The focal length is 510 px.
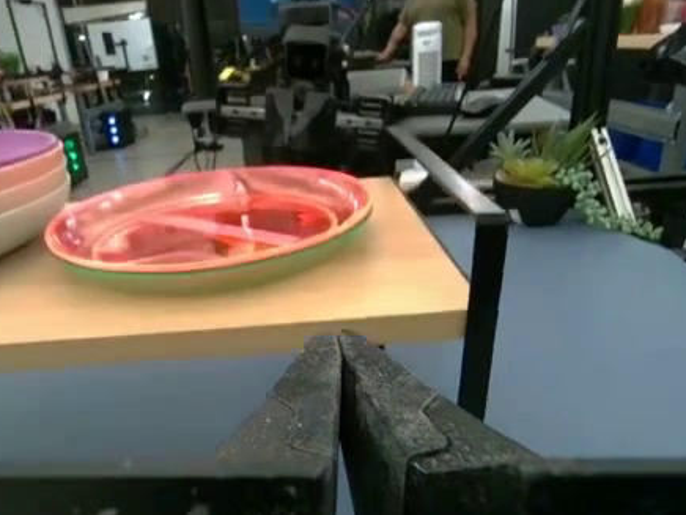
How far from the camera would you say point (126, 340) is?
169 mm

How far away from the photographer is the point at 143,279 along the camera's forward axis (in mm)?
182

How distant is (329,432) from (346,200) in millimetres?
203

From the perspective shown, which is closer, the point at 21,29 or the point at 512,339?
the point at 512,339

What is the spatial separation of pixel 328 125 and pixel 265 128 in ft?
0.219

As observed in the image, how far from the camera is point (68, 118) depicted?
15.963 ft

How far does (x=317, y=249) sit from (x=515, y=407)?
0.215 metres

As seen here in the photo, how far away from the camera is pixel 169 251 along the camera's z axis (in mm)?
233

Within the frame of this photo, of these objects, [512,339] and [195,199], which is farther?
[512,339]

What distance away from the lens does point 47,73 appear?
4416 mm

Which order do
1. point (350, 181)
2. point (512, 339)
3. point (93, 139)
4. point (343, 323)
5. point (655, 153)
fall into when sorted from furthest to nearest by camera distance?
point (93, 139), point (655, 153), point (512, 339), point (350, 181), point (343, 323)

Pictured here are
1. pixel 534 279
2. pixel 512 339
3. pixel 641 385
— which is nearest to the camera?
pixel 641 385

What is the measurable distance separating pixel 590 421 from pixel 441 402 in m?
0.303

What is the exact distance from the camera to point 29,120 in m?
4.396

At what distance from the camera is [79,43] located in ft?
14.561

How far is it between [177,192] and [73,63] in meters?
5.142

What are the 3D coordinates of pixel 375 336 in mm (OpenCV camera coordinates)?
(11, 27, 177)

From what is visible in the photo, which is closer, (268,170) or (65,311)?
(65,311)

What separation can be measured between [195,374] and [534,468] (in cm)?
38.6

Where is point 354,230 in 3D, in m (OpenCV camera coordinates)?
(0.005, -0.012, 0.235)

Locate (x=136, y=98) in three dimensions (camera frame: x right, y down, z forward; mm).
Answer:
(-1969, -1511, 4708)

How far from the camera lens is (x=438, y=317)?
177 mm

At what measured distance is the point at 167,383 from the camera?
0.379m
